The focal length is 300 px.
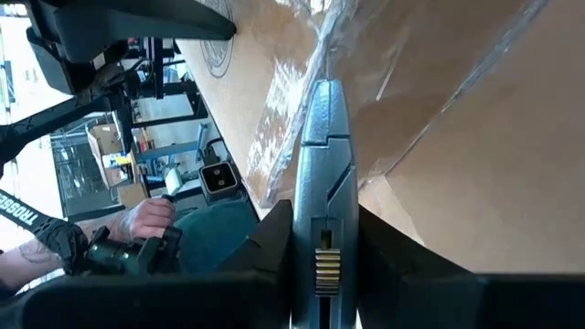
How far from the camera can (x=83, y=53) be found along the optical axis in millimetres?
151

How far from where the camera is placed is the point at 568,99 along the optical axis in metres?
0.11

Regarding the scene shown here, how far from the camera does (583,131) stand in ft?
0.34

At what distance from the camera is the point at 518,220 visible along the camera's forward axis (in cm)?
12.8

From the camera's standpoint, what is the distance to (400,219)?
186 mm

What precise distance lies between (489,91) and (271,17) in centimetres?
9.8

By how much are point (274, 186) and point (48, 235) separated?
537 millimetres

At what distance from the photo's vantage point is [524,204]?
12.5cm

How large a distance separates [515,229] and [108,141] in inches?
140.79

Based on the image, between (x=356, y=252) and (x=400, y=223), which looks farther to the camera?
(x=400, y=223)

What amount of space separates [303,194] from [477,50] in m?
0.10

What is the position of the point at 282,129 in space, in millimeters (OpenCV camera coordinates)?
(-4, -15, 129)

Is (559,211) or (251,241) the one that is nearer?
(251,241)

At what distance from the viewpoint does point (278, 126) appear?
0.435ft

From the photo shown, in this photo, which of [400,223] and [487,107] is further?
[400,223]

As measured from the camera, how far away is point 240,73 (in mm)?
154

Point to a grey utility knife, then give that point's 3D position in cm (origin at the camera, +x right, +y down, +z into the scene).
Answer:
(322, 156), at (0.8, -0.2, 7.8)

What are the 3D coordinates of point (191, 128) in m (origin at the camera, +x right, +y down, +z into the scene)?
(-1.152, -0.412, 3.417)
